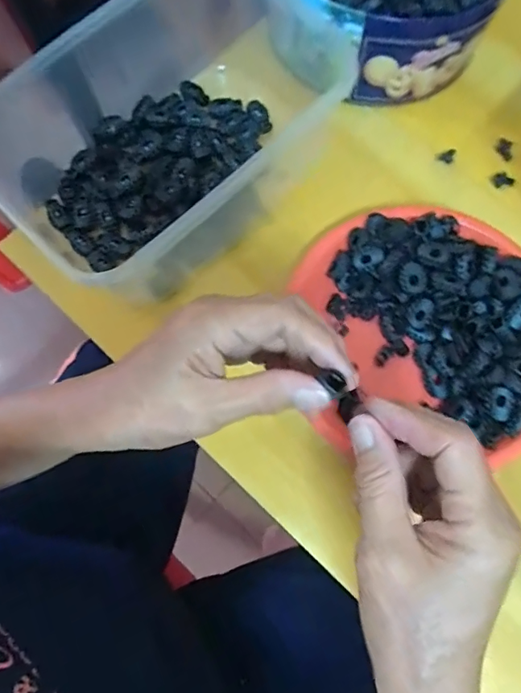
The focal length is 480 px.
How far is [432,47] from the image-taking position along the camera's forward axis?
1.155 feet

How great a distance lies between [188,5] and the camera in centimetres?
36.4

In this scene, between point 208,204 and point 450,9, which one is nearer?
point 208,204

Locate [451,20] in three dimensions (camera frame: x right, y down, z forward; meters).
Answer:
(0.143, -0.244, 0.347)

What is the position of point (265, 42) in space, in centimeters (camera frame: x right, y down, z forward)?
(0.5, -25.7, 40.2)

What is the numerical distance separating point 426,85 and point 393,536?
360mm

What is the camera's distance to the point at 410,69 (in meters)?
0.368

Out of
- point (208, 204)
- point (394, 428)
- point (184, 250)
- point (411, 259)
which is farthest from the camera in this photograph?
point (184, 250)

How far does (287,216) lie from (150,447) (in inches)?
8.73

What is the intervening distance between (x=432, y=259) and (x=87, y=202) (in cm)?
26.8

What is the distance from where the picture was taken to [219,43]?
0.409 metres

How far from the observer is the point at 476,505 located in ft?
0.623

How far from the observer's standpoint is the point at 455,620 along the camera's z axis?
18.8cm

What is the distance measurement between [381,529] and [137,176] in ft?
0.985

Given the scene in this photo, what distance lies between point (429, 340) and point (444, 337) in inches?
0.41

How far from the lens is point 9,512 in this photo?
40.3 centimetres

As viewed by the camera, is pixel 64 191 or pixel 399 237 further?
pixel 64 191

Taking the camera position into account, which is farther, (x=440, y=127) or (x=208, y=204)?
(x=440, y=127)

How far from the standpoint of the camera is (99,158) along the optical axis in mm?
387

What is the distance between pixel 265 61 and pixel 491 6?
0.592ft

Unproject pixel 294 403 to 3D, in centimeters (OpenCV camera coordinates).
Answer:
(1.7, 2.9, 24.0)

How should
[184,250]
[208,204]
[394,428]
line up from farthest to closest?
[184,250]
[208,204]
[394,428]

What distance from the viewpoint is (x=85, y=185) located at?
38.7 centimetres
